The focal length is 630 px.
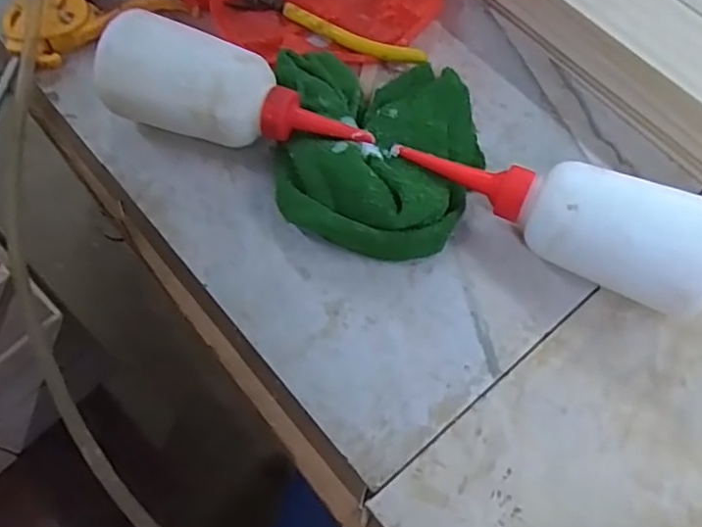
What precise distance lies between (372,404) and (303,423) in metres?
0.037

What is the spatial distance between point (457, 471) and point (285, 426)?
0.291 ft

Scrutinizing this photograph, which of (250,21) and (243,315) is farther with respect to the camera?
(250,21)

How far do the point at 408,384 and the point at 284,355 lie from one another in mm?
67

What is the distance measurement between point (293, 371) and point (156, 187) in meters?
0.141

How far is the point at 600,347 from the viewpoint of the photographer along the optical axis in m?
0.333

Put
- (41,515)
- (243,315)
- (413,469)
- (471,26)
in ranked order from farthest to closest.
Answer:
(41,515) > (471,26) > (243,315) > (413,469)

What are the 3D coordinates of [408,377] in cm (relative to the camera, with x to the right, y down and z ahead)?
(3.0, 5.9, 32.4)

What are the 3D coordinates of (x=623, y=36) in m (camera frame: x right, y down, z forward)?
(0.161, -0.134, 0.366)

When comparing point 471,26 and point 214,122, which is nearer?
point 214,122

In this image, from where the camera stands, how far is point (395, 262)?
351 millimetres

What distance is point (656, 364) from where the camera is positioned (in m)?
0.329

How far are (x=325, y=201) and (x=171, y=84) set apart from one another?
106mm

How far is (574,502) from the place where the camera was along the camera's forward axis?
0.299 m

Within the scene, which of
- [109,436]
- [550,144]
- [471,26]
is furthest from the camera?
[109,436]

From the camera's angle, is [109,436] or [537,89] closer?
[537,89]

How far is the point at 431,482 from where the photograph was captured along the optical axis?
0.302 metres

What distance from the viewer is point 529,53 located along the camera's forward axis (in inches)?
16.94

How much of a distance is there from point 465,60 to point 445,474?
10.84 inches

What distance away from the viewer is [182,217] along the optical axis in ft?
1.197

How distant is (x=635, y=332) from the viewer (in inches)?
13.25

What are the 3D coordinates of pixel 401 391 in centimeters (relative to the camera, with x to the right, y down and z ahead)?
(2.6, 6.6, 32.1)

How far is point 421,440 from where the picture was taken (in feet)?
1.018
